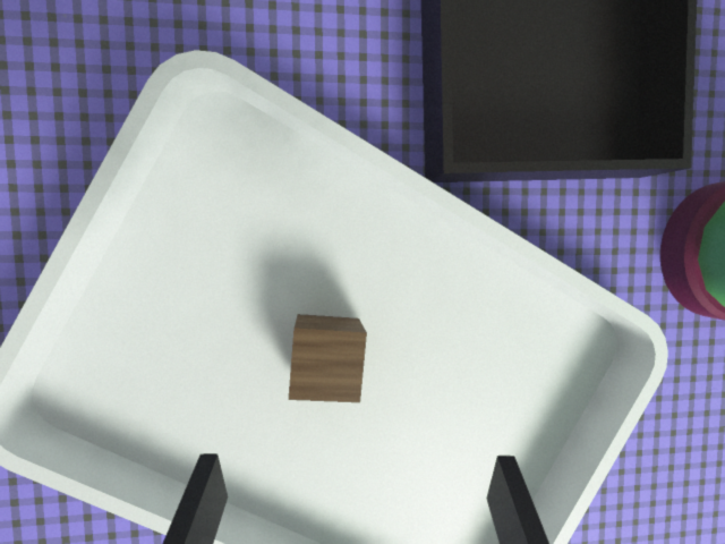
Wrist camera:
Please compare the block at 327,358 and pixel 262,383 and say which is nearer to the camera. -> The block at 327,358
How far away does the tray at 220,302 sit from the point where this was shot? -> 8.7 in
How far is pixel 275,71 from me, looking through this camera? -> 8.5 in
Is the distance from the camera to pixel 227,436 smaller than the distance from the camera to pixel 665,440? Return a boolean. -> True
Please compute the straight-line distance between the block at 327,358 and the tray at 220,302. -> 2.9 in
